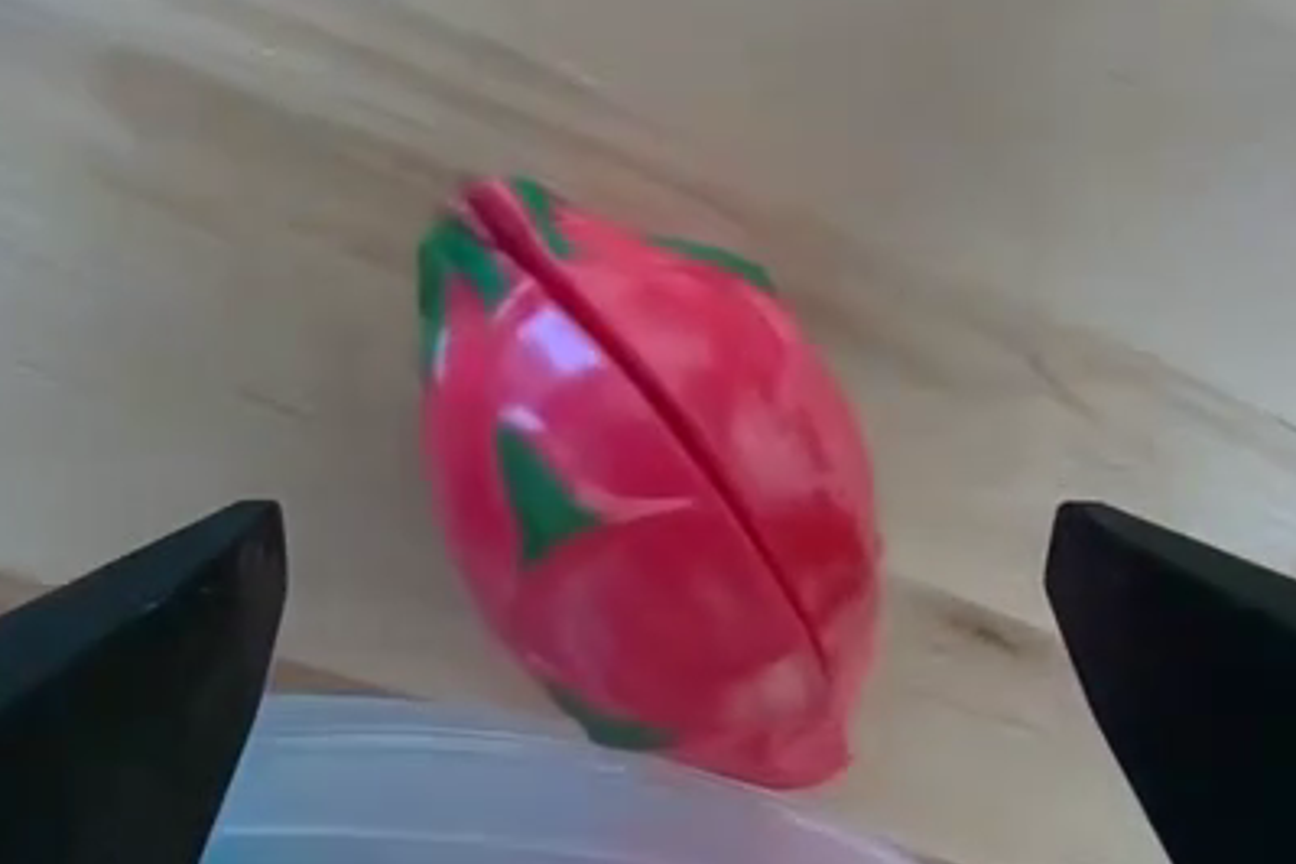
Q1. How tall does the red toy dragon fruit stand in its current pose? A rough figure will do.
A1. 2 inches

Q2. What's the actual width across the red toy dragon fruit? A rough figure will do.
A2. 2 inches

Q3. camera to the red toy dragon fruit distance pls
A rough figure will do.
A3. 4 inches

